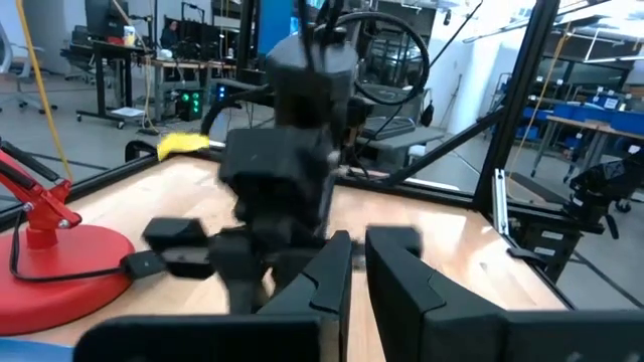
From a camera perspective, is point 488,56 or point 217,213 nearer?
point 217,213

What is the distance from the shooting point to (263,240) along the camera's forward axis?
8.38 inches

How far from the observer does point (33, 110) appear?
3625 mm

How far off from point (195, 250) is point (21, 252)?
0.23 meters

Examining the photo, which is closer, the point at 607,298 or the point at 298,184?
the point at 298,184

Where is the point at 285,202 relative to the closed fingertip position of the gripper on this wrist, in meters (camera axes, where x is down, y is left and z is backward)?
(-0.007, 0.035, -0.101)

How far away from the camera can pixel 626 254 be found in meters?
2.69

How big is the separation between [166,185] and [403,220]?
45.1 centimetres

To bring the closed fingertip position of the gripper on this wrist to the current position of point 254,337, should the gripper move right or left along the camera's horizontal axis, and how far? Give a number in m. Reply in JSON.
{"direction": "left", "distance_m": 0.018}

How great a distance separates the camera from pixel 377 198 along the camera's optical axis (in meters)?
0.72

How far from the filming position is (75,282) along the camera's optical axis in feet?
0.99

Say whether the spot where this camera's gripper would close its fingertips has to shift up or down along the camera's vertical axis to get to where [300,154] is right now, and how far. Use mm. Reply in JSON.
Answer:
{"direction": "up", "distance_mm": 37}

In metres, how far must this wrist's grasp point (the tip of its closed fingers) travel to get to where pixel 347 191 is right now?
0.63

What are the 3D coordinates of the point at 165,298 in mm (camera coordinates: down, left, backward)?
(119, 166, -338)

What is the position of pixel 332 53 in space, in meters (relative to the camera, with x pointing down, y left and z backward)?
(-0.091, -0.006, -0.226)

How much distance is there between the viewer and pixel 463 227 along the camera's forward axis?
0.65 m

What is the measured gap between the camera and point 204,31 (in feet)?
14.70

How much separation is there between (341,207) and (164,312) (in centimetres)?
38.3

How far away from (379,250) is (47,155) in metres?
3.31

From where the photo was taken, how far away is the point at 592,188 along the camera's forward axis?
28.38 inches

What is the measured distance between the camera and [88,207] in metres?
0.48

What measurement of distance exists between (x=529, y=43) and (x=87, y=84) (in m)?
5.59

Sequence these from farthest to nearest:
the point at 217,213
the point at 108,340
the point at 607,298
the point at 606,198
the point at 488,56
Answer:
1. the point at 488,56
2. the point at 607,298
3. the point at 606,198
4. the point at 217,213
5. the point at 108,340

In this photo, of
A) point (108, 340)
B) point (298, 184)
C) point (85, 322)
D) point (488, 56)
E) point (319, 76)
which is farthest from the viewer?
point (488, 56)

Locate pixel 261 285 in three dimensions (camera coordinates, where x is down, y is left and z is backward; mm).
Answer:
(66, 42, -213)

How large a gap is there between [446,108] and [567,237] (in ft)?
13.95

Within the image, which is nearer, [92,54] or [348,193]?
[348,193]
